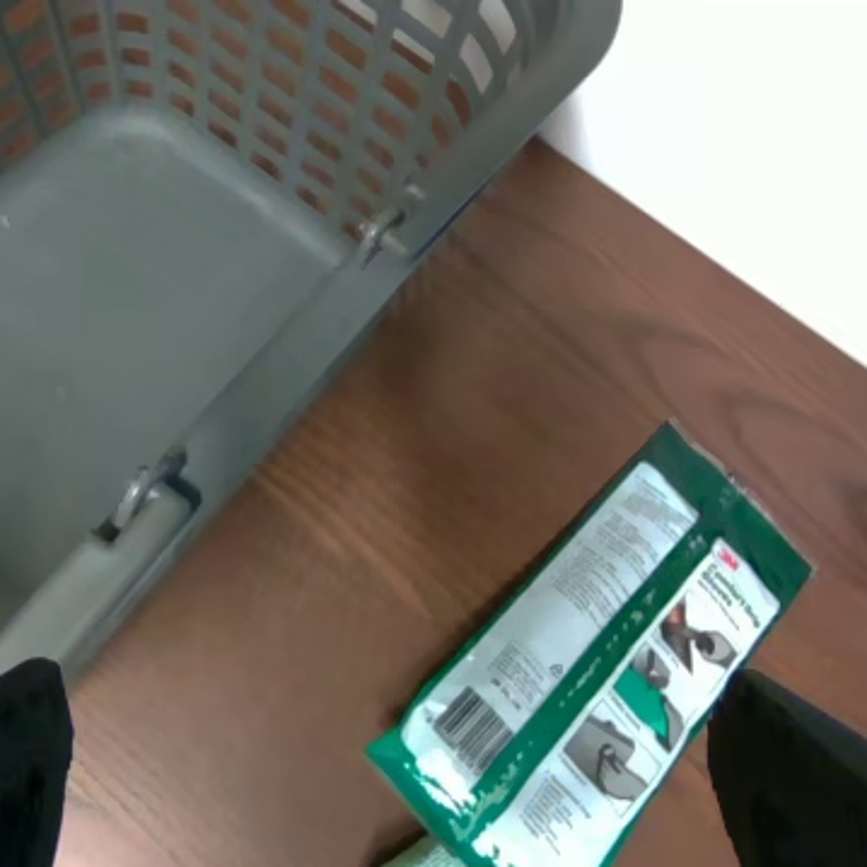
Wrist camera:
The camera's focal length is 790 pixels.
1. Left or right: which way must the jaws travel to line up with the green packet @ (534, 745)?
Right
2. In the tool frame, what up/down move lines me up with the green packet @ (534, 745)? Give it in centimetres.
26.6 cm down
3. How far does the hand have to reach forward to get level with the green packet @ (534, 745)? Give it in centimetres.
23.7 cm
